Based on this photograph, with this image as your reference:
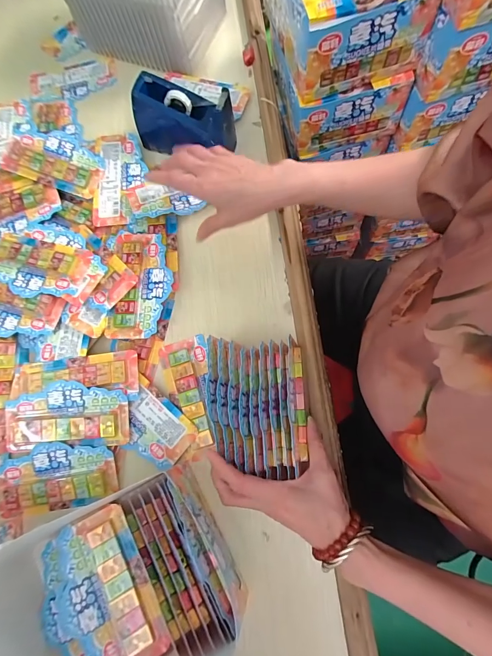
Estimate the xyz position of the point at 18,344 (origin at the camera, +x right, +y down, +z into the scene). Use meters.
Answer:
(-0.297, 0.022, 0.435)

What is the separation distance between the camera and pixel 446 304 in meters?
0.215

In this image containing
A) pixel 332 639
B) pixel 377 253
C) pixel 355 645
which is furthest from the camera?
pixel 377 253

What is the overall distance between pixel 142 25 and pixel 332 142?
328mm

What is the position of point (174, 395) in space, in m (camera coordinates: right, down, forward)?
(-0.089, 0.084, 0.414)

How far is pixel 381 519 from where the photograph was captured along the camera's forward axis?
0.418 m

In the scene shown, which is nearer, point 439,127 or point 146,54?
point 439,127

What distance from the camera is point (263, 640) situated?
0.357m

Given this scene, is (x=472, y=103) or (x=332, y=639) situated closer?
(x=332, y=639)

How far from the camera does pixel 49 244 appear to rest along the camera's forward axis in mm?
441

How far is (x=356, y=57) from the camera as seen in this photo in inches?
15.50

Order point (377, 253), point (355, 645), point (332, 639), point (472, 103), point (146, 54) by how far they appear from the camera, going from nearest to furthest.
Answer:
point (355, 645) → point (332, 639) → point (472, 103) → point (146, 54) → point (377, 253)

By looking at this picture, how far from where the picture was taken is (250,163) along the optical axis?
14.42 inches

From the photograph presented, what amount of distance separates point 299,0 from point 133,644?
0.680 m

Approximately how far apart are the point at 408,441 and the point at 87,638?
36.0cm

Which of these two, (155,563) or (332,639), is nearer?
(155,563)

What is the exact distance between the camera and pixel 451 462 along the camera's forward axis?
0.219 metres

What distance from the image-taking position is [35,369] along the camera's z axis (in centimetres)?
40.8

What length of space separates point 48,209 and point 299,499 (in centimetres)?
49.4

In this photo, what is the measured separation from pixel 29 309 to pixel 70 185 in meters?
0.191

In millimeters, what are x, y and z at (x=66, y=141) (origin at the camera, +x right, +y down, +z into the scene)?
(-261, -272, 484)

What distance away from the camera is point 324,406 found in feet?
1.259

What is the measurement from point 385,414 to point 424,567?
14.2cm
